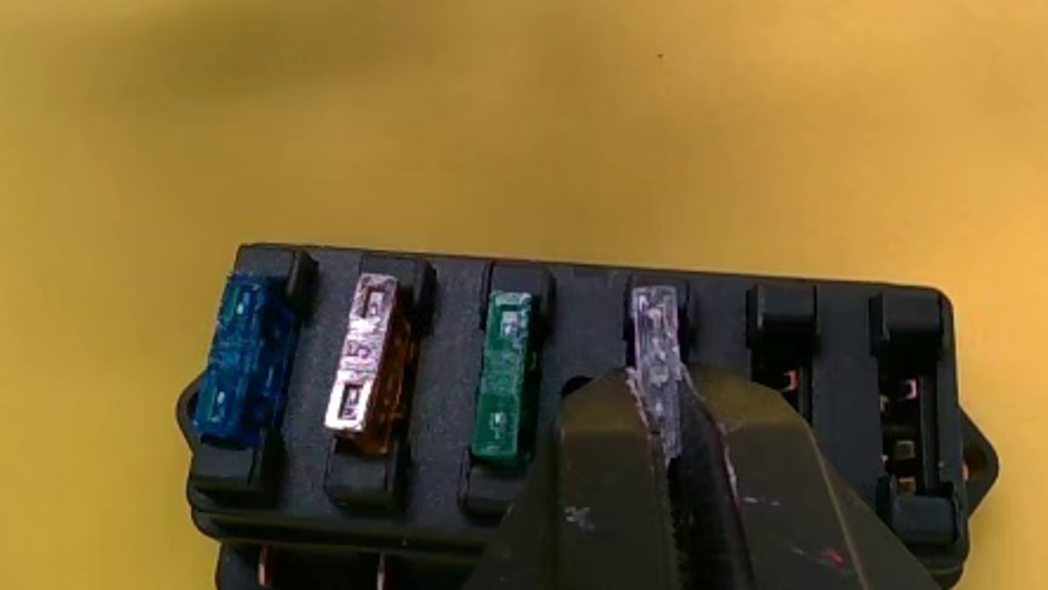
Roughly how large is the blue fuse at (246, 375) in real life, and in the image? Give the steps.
Actual span: about 2.2 cm
Edge pixels: (231, 443), (269, 277)
Span in pixels = sqrt((269 - 231)^2 + (443 - 277)^2) = 170 px
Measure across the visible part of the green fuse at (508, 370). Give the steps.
Actual span: about 2.2 cm
Edge pixels: (499, 464), (516, 293)
Span in pixels = sqrt((516 - 499)^2 + (464 - 293)^2) = 172 px
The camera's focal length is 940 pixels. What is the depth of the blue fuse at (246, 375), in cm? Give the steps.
Depth = focal length * actual span / span in pixels = 940 * 2.2 / 170 = 12.2 cm
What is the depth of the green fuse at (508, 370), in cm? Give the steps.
Depth = focal length * actual span / span in pixels = 940 * 2.2 / 172 = 12.0 cm
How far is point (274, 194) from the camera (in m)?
0.15
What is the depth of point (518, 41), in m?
0.16
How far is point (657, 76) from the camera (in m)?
0.16
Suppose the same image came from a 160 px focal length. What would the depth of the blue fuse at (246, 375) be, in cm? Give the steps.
Depth = focal length * actual span / span in pixels = 160 * 2.2 / 170 = 2.1 cm
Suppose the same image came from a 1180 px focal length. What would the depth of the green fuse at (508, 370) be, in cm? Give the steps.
Depth = focal length * actual span / span in pixels = 1180 * 2.2 / 172 = 15.1 cm
